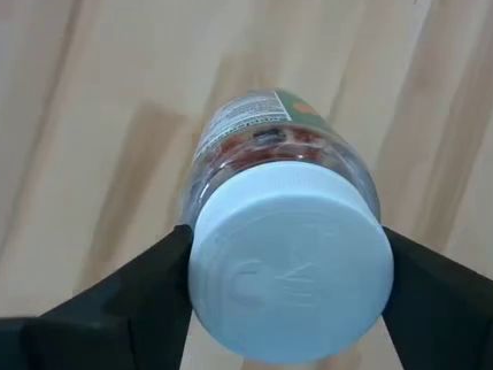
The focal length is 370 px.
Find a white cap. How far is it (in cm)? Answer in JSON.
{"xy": [291, 262], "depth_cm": 8.4}
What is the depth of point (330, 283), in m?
0.086
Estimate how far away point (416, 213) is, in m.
0.285
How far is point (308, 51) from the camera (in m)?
0.266
